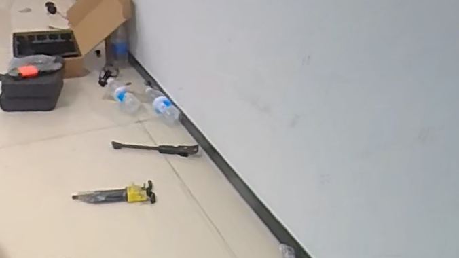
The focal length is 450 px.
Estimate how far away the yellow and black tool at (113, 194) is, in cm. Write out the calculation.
Opposite edges: (71, 198), (153, 184)
Actual size across the line of sight ~ 22.2 cm
Size in the image = sqrt((153 - 71)**2 + (198 - 184)**2) = 83 px
Distance from the camera = focal length * actual size / size in the image = 450 * 22.2 / 83 = 120.4 cm
